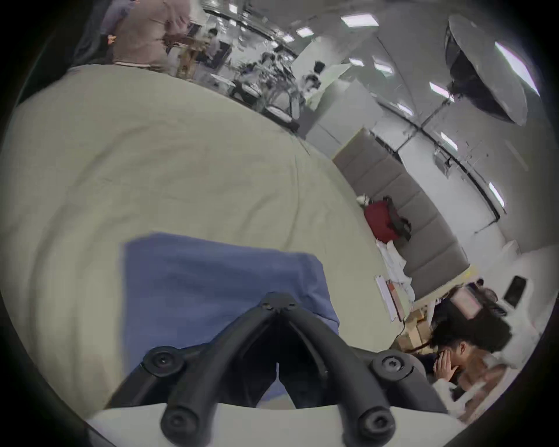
Give me the range from the camera to the surface at 304,104. Give it in cm.
259 centimeters from the camera.

Give me the range from the camera to the surface at 360,153. Give it in cm.
100 centimeters from the camera.

Give me the range from the camera to the surface at 364,97. Give it in cm.
225 centimeters from the camera.

Give me the range from the camera to the surface at 391,109. Give it in cm.
538 centimeters from the camera.

Give me the range from the camera to the surface at 302,118. Give it in cm.
318 centimeters from the camera.

